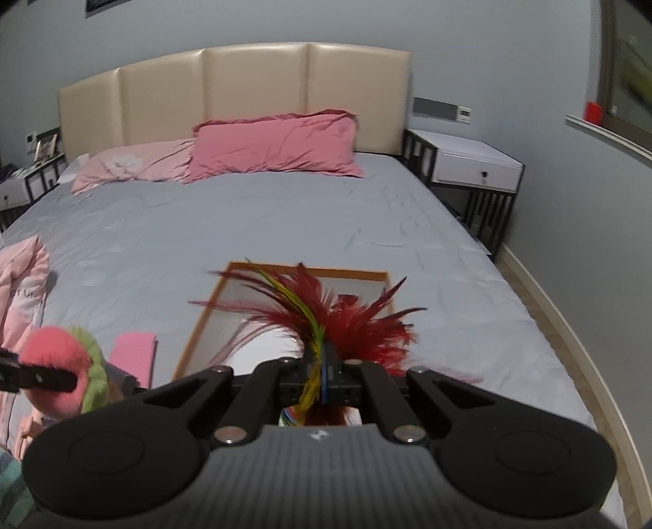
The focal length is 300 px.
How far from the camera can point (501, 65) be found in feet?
2.928

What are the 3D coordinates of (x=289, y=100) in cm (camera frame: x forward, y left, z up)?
(97.8, 15.8, 67.9)

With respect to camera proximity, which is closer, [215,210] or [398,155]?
[215,210]

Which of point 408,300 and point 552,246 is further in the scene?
point 552,246

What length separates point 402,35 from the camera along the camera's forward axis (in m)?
0.859

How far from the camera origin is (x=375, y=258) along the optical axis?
22.02 inches

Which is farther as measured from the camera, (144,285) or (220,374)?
(144,285)

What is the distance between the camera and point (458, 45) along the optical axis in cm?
86.8

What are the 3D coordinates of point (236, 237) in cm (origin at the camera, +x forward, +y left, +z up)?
(59.9, 19.6, 9.4)

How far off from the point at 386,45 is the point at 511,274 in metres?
1.126

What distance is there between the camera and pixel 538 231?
98.8cm

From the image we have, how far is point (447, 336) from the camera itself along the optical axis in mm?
417

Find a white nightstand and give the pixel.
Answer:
(469, 163)

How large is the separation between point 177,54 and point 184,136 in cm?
35.5

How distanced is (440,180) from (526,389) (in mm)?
798

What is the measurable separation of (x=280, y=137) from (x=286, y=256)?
0.606m

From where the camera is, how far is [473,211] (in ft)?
4.055

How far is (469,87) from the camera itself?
974 millimetres
